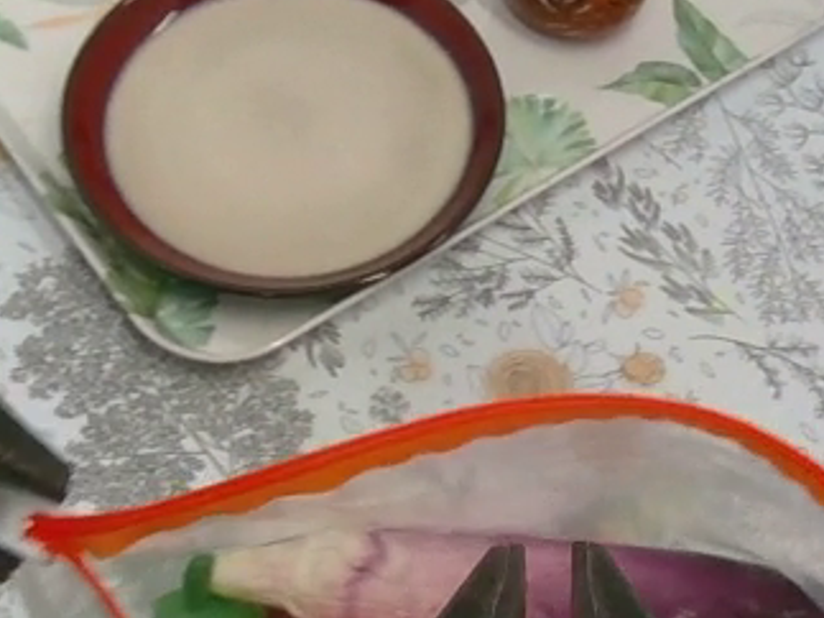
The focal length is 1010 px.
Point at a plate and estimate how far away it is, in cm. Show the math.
Position in the image: (284, 111)
Endpoints: (62, 120), (503, 120)
Span in the image = 503 - 62 = 441 px
Physical span ~ 20.2 cm
Depth = focal length * physical span / span in the image = 1010 * 20.2 / 441 = 46.3 cm
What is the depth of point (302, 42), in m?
0.50
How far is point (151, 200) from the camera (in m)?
0.45
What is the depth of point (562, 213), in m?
0.50
